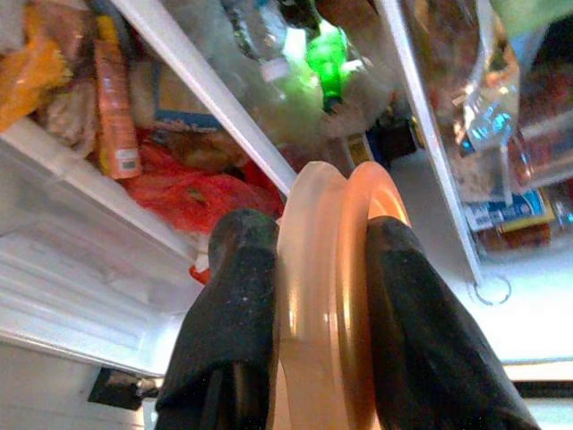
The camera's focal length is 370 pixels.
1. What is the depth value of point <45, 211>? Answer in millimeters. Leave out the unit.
504
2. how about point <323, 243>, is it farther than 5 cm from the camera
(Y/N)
Y
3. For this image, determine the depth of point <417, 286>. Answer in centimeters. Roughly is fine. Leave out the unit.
6
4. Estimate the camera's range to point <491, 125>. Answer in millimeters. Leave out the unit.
272
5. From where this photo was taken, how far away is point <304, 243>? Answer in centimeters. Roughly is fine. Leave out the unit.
8
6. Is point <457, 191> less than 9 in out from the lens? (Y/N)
N
